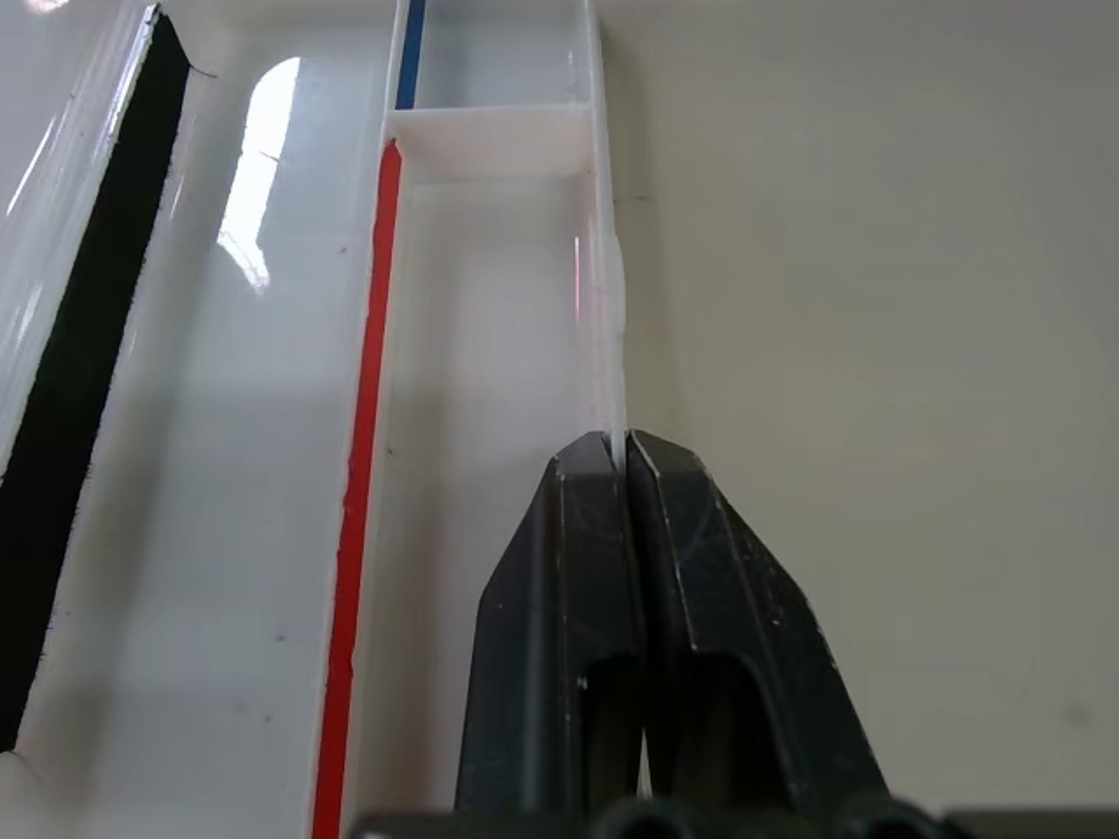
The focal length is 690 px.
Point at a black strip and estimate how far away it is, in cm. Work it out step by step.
Location: (53, 450)
Edge pixels: (37, 371), (106, 390)
Size in the image = √((106 − 37)² + (390 − 371)²) = 72 px
Actual size ≈ 1.1 cm
Depth = focal length × actual size ÷ size in the image = 690 × 1.1 ÷ 72 = 10.5 cm
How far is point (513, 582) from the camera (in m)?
0.070
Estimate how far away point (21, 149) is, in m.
0.116
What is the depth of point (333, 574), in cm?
9.6
